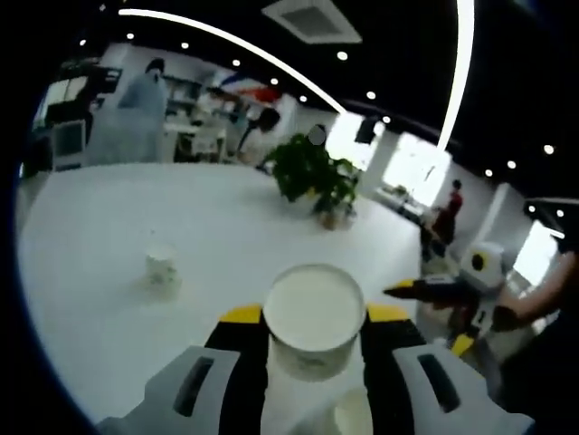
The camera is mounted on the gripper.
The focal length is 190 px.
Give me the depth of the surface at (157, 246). 22 centimetres
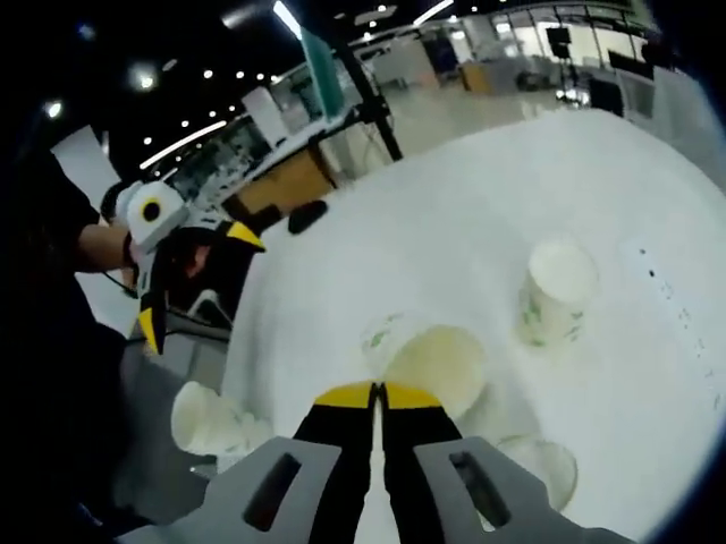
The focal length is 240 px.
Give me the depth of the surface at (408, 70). 391 centimetres
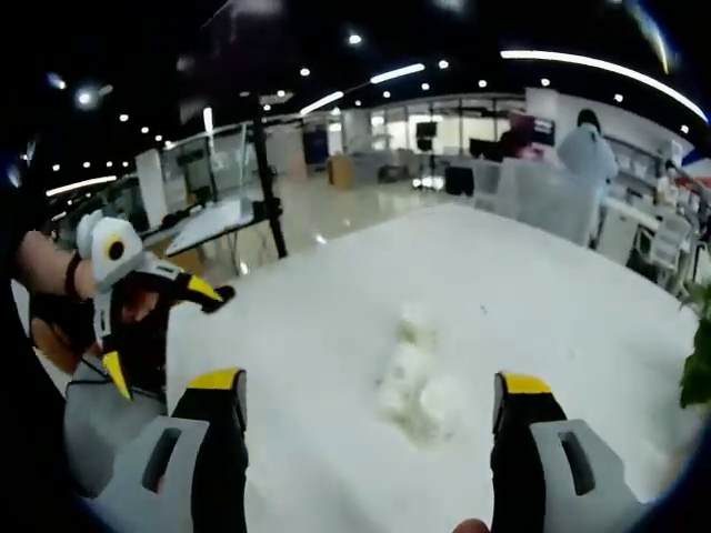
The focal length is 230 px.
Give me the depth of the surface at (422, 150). 433 centimetres
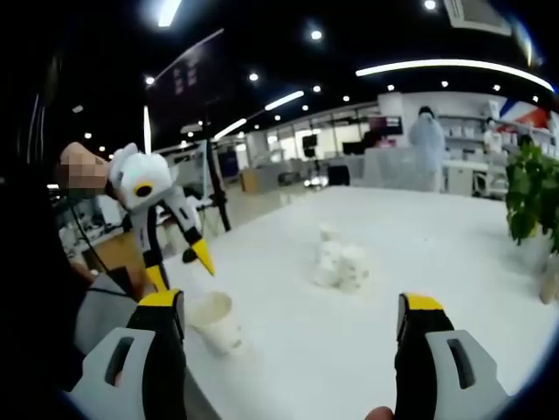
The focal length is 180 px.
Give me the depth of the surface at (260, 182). 543 centimetres
